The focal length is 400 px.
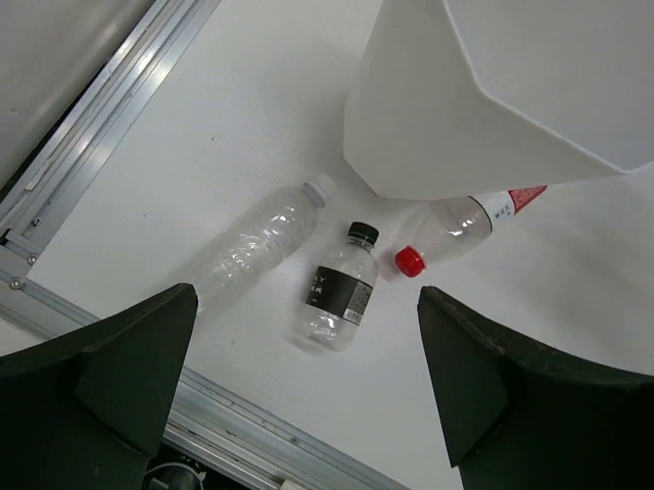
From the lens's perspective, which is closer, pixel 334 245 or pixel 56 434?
pixel 56 434

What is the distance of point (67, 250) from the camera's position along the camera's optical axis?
16.12 inches

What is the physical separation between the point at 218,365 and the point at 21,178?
0.29m

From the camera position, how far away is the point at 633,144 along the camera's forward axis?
8.21 inches

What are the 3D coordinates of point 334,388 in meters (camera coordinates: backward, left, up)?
(-0.452, -0.017, -0.158)

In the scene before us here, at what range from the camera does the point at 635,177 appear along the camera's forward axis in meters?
0.54

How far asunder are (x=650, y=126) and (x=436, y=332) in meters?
0.19

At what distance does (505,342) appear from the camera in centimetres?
9.0

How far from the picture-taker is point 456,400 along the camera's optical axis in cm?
10.8

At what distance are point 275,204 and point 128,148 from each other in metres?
0.17

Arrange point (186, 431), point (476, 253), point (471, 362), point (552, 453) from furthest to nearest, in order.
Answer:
point (476, 253)
point (186, 431)
point (471, 362)
point (552, 453)

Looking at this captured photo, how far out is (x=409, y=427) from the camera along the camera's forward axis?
46.5 centimetres

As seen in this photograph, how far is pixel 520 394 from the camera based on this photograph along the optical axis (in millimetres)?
73

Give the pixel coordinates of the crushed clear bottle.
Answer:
(257, 250)

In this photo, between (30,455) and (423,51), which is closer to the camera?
(30,455)

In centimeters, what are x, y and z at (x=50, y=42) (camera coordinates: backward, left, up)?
(-38.4, 26.0, 20.0)

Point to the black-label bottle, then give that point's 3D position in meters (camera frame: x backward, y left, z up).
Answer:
(338, 292), at (-0.397, -0.019, -0.043)

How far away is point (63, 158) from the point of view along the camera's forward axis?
1.382 ft

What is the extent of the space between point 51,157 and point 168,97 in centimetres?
13.8
